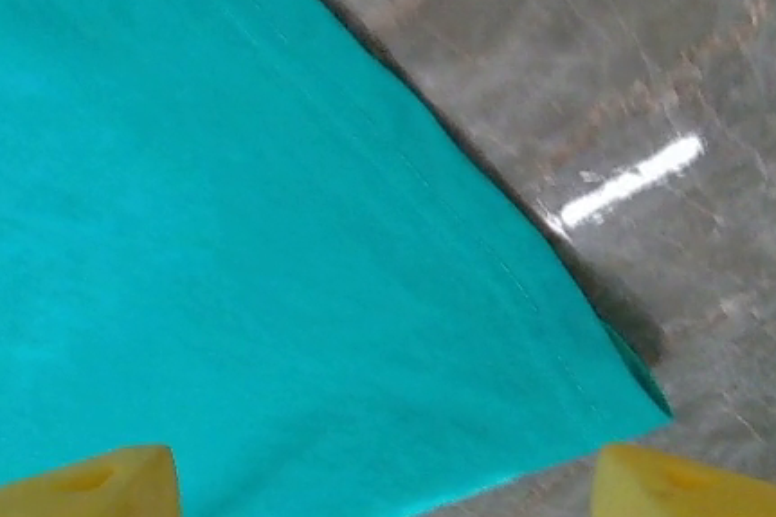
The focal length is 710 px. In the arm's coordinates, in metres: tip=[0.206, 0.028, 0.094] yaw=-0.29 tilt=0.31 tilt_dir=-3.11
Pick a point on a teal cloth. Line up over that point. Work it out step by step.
Teal cloth: pixel (125, 204)
Spot straight below the gripper: (486, 188)
Error right in the image ≈ -0.093 m
Error up in the image ≈ -0.016 m
Image right, in the arm's axes = (cos(yaw), sin(yaw)) = (cos(-0.29), sin(-0.29)) = (0.958, -0.286)
Image up, in the arm's axes = (-sin(yaw), cos(yaw)) = (0.286, 0.958)
Move = error right × image right + error up × image up = -0.093 × (0.958, -0.286) + (-0.016) × (0.286, 0.958) = (-0.094, 0.011) m
Target = tip + move = (0.206, 0.028) + (-0.094, 0.011) = (0.112, 0.039) m
Length of the move = √((-0.094)² + 0.011²) = 0.095 m
Lined up to begin with (within 0.02 m)? 0.095 ≥ 0.02, so no
